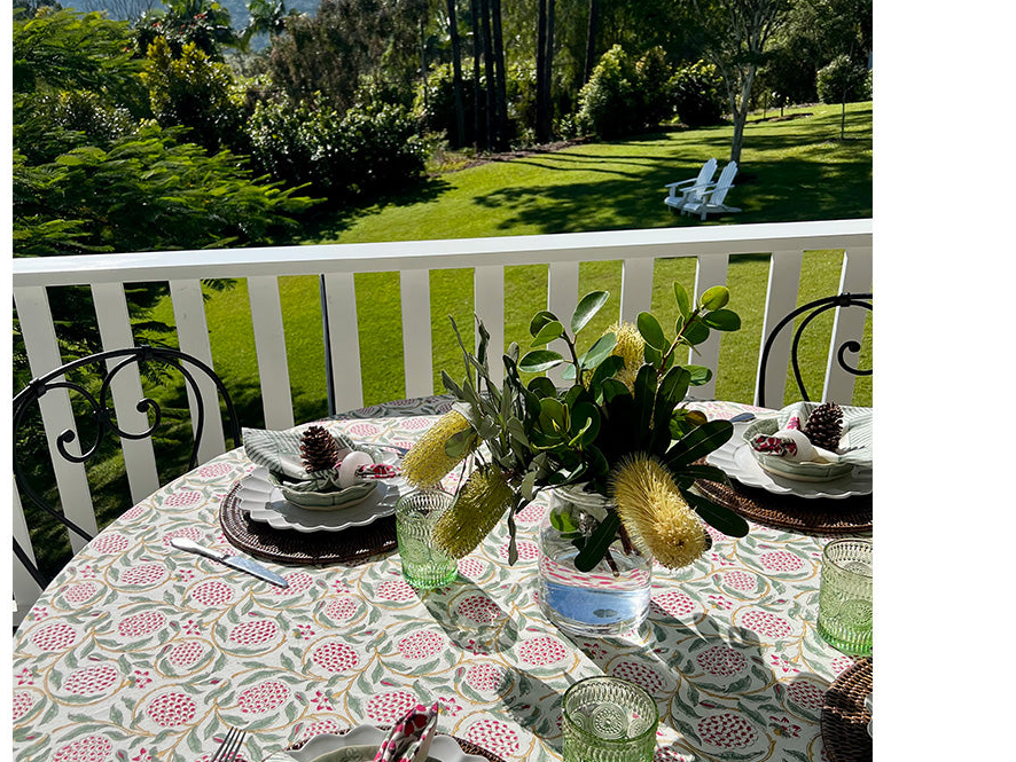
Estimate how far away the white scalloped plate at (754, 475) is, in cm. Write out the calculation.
Edge pixels: (725, 445), (871, 493)
Physical size ≈ 20.0 cm
Apparent size = √((871 - 725)² + (493 - 445)²) = 154 px
Focal length ≈ 850 px
Distance = focal length × physical size / apparent size = 850 × 20.0 / 154 = 110.4 cm
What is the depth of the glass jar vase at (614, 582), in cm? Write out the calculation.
Edge pixels: (594, 494), (594, 636)
Physical size ≈ 14.6 cm
Apparent size = 636 - 494 = 142 px
Distance = focal length × physical size / apparent size = 850 × 14.6 / 142 = 87.4 cm
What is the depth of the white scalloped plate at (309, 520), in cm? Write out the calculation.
Edge pixels: (238, 497), (394, 509)
Physical size ≈ 20.4 cm
Apparent size = √((394 - 238)² + (509 - 497)²) = 156 px
Distance = focal length × physical size / apparent size = 850 × 20.4 / 156 = 111.2 cm
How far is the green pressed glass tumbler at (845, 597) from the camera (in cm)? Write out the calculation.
Edge pixels: (845, 539), (845, 654)
Physical size ≈ 11.4 cm
Apparent size = 654 - 539 = 115 px
Distance = focal length × physical size / apparent size = 850 × 11.4 / 115 = 84.3 cm
